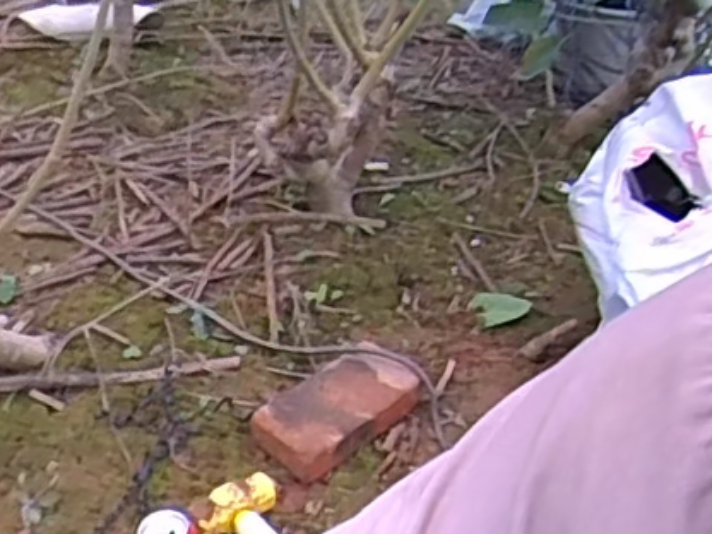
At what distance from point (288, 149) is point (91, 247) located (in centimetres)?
40.8

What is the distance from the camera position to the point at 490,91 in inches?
112.32

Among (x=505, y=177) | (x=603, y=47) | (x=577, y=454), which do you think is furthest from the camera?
(x=603, y=47)

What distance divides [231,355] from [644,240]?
640 millimetres

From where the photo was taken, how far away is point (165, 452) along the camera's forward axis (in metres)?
1.28

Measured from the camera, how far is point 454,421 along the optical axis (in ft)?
4.67

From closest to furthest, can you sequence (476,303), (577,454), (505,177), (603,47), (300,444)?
(577,454)
(300,444)
(476,303)
(505,177)
(603,47)

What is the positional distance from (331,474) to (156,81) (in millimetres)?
1563

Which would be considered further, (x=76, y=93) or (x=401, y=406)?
(x=76, y=93)

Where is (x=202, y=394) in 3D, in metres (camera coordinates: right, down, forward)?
(-0.219, 0.182, 1.390)

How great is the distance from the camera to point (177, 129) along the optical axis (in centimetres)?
236.6

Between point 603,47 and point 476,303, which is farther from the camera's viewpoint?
point 603,47

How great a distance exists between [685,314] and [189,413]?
1159 millimetres

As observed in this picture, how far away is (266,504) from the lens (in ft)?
3.97

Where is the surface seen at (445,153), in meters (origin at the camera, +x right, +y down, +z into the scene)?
(0.218, -0.276, 2.382)

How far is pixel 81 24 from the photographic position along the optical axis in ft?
9.14

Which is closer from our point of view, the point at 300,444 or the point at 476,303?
the point at 300,444

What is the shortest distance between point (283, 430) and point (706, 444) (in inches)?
43.54

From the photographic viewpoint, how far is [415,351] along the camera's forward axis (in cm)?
159.0

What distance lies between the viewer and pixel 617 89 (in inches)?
94.73

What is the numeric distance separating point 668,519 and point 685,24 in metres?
2.18

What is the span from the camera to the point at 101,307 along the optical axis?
5.272 feet

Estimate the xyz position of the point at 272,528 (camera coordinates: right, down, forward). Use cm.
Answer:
(-10.3, 32.3, 120.7)
